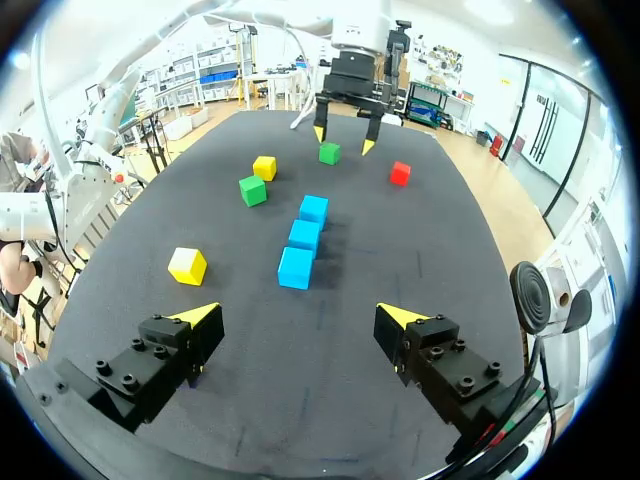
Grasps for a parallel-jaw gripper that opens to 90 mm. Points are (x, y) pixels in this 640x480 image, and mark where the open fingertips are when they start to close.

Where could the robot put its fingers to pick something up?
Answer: [[386, 172], [412, 182]]

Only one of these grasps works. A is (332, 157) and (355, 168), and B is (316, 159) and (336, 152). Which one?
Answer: B

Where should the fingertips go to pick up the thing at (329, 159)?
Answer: [[317, 153], [341, 161]]

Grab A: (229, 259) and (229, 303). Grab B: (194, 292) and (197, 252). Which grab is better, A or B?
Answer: B

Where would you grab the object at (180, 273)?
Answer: [[166, 270], [219, 274]]

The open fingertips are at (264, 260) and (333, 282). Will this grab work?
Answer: Yes

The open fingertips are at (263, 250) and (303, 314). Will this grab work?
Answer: No

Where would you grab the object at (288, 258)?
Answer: [[272, 269], [321, 277]]

